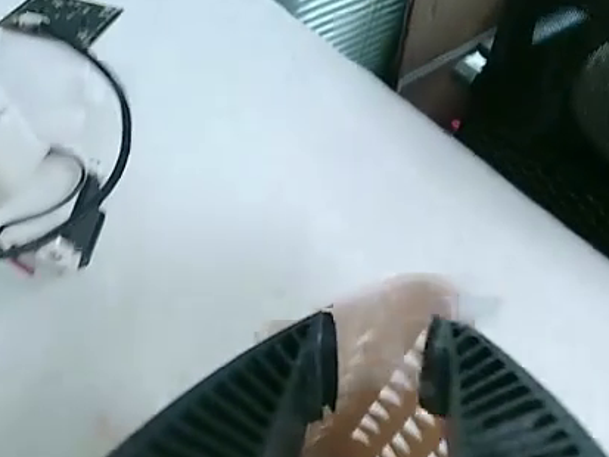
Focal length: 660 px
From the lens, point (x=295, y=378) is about 11.3 centimeters away.
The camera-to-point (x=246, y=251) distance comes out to 39.7 centimeters.
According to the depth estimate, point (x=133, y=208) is 40.2 centimeters from the camera.
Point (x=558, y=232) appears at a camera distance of 45.1 centimeters.
